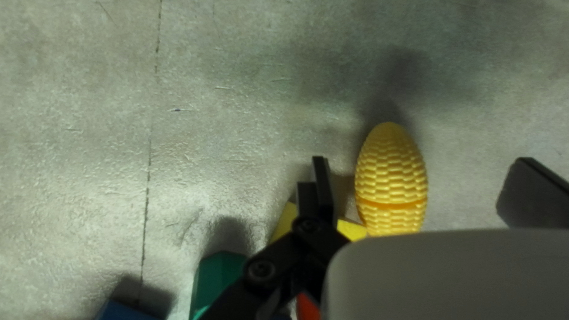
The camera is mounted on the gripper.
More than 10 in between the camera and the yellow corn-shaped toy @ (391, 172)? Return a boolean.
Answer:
False
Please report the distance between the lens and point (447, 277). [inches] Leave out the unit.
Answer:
2.7
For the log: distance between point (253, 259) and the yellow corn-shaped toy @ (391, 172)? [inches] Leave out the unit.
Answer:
3.5
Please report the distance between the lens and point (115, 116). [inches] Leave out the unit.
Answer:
6.2
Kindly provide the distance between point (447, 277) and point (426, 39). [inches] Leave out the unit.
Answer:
5.6
